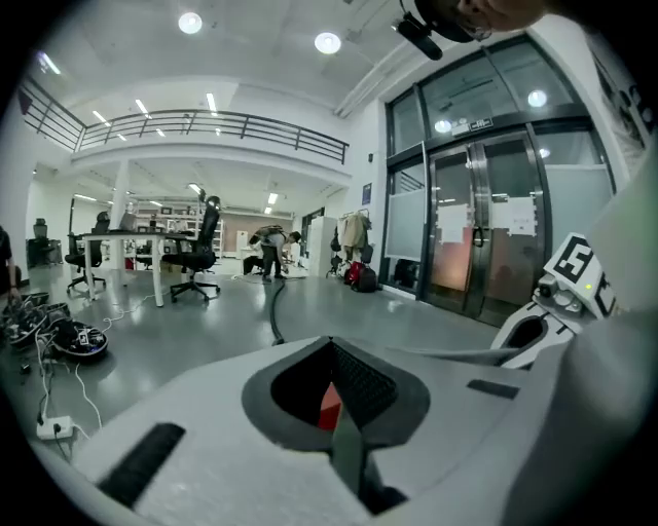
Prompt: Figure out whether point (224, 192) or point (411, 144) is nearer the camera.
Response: point (411, 144)

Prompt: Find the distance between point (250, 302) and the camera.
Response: 1.69 meters

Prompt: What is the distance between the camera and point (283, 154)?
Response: 2.87 meters

